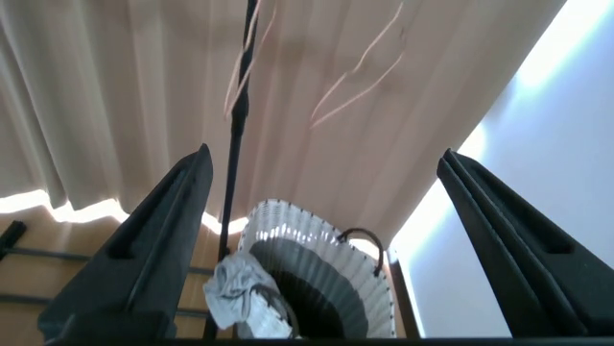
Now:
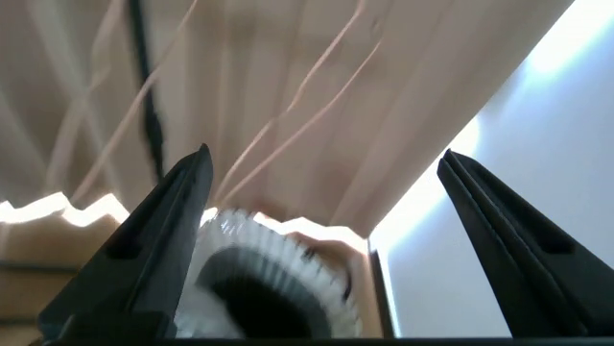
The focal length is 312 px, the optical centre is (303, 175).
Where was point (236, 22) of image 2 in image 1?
[286, 47]
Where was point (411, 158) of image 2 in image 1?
[425, 168]
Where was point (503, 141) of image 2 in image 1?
[504, 144]
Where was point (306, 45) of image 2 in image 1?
[338, 66]
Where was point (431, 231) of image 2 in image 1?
[448, 230]
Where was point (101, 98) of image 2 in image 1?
[172, 107]
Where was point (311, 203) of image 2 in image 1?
[337, 213]
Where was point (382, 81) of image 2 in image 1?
[399, 98]
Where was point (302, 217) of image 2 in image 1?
hidden
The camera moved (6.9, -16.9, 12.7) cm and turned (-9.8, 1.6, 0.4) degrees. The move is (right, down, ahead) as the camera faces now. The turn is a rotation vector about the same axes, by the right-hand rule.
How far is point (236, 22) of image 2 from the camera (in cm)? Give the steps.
Match in image 1: (286, 47)
Lens distortion: small
With the camera's turn undone = (286, 47) rotated by (9.8, -1.6, -0.4) degrees = (274, -21)
Shift in y = -21 − 22 = -43 px
Pixels from centre = -21 − 175 = -196 px
Depth = (focal length × move down − pixels from centre × move ahead) ÷ shift = (312 × (-16.9) − (-196) × 12.7) ÷ (-43) = (-5272.8 − (-2489.2)) ÷ (-43) = -2783.6 ÷ (-43) = 64.7 cm
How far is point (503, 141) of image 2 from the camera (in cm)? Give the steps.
Match in image 1: (504, 144)
Lens distortion: small
With the camera's turn undone = (504, 144) rotated by (9.8, -1.6, -0.4) degrees = (498, 88)
Shift in y = 88 − 141 = -53 px
Pixels from centre = 88 − 175 = -87 px
Depth = (focal length × move down − pixels from centre × move ahead) ÷ shift = (312 × (-16.9) − (-87) × 12.7) ÷ (-53) = (-5272.8 − (-1104.9)) ÷ (-53) = -4167.9 ÷ (-53) = 78.6 cm
